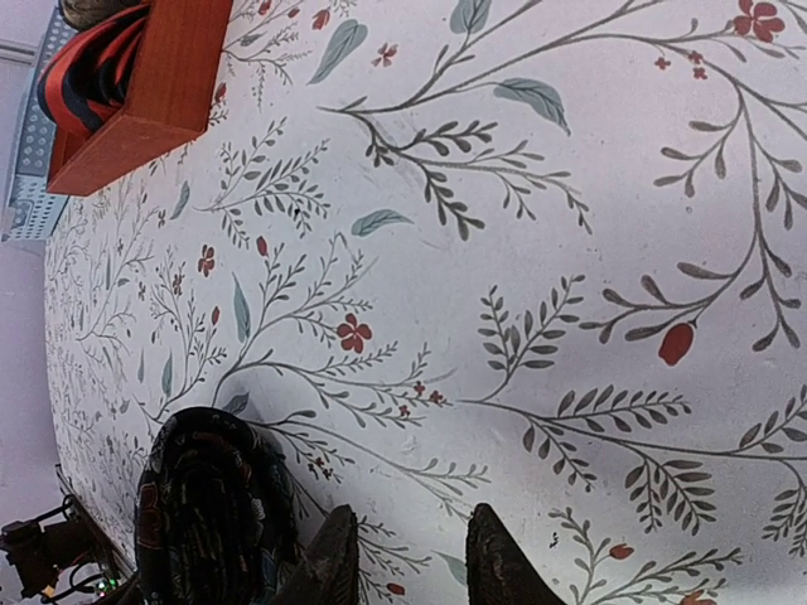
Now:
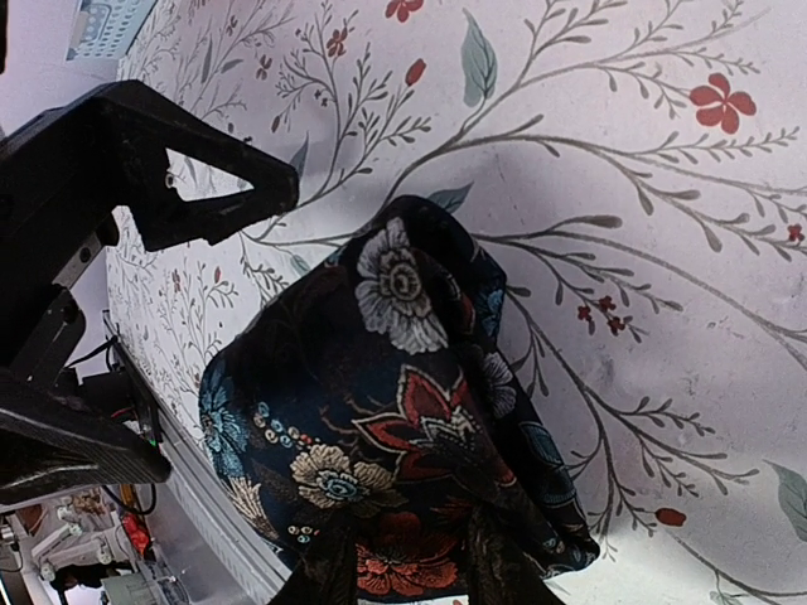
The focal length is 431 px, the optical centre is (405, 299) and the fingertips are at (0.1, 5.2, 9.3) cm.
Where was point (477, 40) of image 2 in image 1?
[240, 297]
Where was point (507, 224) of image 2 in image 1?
[268, 417]
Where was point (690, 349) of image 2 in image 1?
[365, 485]
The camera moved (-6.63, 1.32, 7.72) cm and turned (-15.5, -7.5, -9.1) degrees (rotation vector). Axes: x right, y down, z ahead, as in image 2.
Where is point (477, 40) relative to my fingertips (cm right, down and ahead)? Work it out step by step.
In image 1: (240, 297)
Lens distortion: too large to triangulate
Depth by eye ≈ 10.8 cm
Right of the camera ≈ 2.1 cm
Down from the camera ≈ -7.5 cm
Offset = (right, down, depth) - fingertips = (2.1, -7.5, 10.8) - (0.1, 5.2, 9.3) = (2.0, -12.7, 1.5) cm
Would the fingertips close on that exact spot? no
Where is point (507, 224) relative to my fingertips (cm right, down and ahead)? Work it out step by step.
In image 1: (268, 417)
Lens distortion: too large to triangulate
Depth by eye ≈ 11.1 cm
Right of the camera = (x - centre x) × depth / focal length = (507 - 405) × 11.1 / 431 = 2.6 cm
Down from the camera = (y - centre y) × depth / focal length = (224 - 299) × 11.1 / 431 = -1.9 cm
Offset = (right, down, depth) - fingertips = (2.6, -1.9, 11.1) - (0.1, 5.2, 9.3) = (2.5, -7.1, 1.8) cm
Would the fingertips close on that exact spot? no
